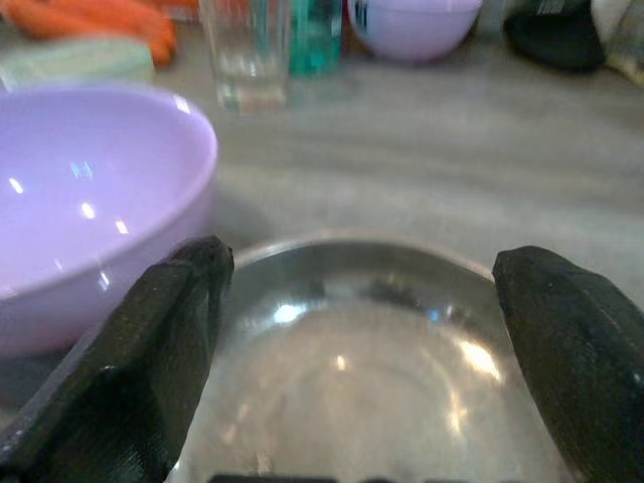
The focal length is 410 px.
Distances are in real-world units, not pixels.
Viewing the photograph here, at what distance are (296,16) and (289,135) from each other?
109 mm

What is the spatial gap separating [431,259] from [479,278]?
0.019 metres

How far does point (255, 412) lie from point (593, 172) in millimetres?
257

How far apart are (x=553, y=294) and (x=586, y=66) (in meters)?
0.436

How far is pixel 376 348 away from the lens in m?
0.156

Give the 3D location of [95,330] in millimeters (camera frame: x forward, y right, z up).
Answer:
(62, -35, -15)

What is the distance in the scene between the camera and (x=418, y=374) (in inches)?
5.87

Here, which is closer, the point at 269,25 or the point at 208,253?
the point at 208,253

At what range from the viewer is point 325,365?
15.0 cm

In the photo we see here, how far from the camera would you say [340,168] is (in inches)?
9.97

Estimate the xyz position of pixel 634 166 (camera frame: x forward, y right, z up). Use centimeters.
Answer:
(27.2, 21.0, 4.6)

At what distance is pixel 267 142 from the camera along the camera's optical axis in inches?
10.78

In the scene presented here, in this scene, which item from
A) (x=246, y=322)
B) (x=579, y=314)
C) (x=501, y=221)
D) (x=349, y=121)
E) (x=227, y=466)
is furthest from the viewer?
(x=349, y=121)

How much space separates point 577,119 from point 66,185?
360 mm

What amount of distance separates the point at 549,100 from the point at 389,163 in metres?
0.197

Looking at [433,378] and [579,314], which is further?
[433,378]

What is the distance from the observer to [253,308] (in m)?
0.161

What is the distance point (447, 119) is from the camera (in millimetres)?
315

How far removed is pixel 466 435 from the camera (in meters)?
0.134

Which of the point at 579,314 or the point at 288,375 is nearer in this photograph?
the point at 579,314

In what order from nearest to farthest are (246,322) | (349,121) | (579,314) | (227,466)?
(579,314)
(227,466)
(246,322)
(349,121)

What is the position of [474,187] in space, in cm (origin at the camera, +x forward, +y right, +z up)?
(24.4, 9.1, 2.8)

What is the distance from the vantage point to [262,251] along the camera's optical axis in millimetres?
159
